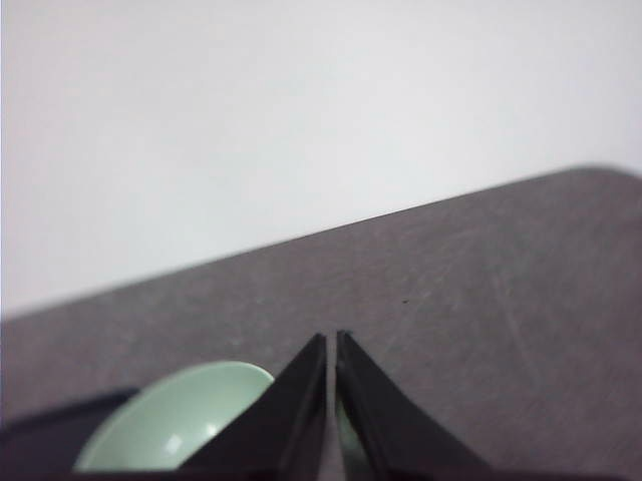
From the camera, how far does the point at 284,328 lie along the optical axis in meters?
0.482

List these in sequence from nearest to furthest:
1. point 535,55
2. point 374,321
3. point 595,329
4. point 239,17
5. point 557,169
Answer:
point 595,329
point 374,321
point 239,17
point 535,55
point 557,169

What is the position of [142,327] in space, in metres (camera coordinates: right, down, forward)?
(-0.230, 0.109, 0.562)

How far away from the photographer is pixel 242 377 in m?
0.348

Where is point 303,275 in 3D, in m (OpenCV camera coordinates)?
(-0.035, 0.048, 0.599)

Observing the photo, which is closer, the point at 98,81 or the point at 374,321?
the point at 374,321

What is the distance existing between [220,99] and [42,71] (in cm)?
24.8

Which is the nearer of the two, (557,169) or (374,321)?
(374,321)

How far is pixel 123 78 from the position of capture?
655 millimetres

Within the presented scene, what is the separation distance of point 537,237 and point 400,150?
0.846 feet

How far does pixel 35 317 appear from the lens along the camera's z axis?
2.206 ft

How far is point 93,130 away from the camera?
67.8 centimetres

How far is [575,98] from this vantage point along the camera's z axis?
2.302ft

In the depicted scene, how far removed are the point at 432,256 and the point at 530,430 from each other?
0.289 m

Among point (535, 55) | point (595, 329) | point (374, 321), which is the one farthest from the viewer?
point (535, 55)

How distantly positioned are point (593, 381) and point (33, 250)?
2.593 ft

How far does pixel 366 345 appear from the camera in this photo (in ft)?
1.382

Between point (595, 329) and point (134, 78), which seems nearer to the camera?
point (595, 329)

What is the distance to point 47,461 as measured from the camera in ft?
1.201

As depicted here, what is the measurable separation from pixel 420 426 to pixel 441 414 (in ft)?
0.888

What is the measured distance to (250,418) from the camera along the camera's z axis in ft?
0.265

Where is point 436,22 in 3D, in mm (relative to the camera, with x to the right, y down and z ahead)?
(154, -311, 654)

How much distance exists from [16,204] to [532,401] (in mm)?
761
